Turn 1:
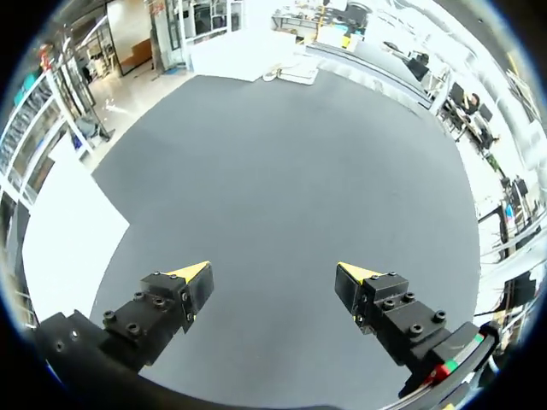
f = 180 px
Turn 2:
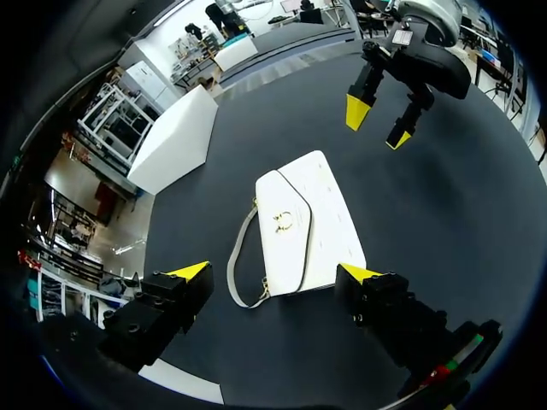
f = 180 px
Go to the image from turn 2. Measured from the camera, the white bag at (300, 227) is 9.4 inches away.
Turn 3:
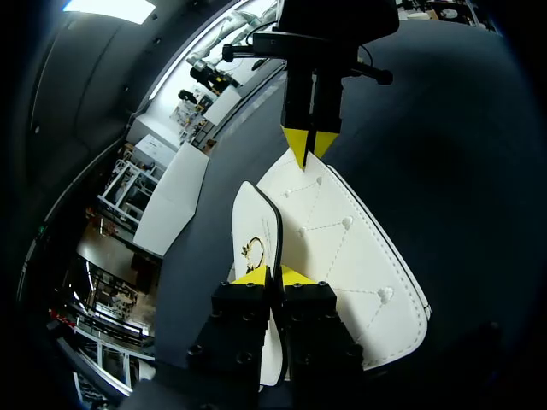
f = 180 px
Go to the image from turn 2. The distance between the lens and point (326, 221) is 8.9 inches.
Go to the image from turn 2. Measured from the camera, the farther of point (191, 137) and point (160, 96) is point (160, 96).
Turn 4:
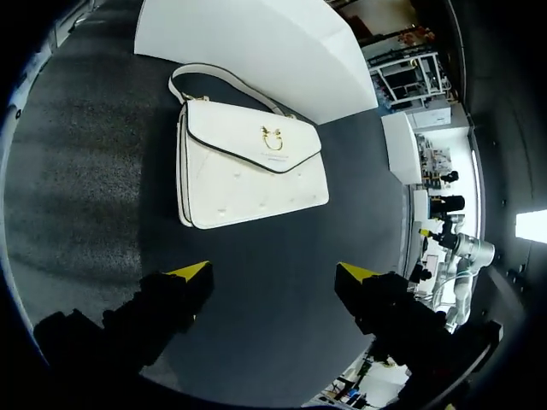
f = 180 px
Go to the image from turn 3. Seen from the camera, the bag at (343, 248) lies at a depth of 4.0 inches.
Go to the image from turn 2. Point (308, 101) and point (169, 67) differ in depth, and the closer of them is point (308, 101).
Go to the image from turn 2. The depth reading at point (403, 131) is 6.5 inches.
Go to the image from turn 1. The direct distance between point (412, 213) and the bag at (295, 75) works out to 25.9 inches.
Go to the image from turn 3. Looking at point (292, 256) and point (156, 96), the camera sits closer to point (292, 256).
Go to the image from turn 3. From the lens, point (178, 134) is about 201.7 inches away.
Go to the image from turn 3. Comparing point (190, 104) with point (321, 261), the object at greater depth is point (190, 104).
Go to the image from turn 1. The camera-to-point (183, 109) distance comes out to 18.5 inches.
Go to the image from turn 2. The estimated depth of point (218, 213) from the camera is 15.9 inches.
